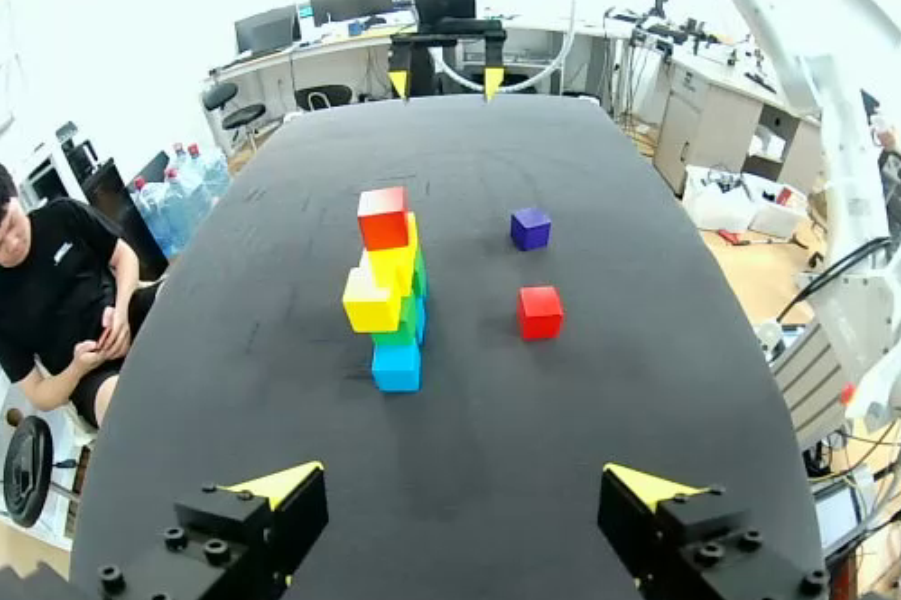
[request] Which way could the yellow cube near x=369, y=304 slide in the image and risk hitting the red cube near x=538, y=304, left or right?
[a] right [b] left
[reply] a
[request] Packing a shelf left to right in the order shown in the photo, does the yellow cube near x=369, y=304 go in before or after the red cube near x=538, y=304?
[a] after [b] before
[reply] b
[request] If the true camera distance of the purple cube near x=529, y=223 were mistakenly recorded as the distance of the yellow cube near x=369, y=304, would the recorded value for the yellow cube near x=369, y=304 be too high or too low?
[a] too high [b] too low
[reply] a
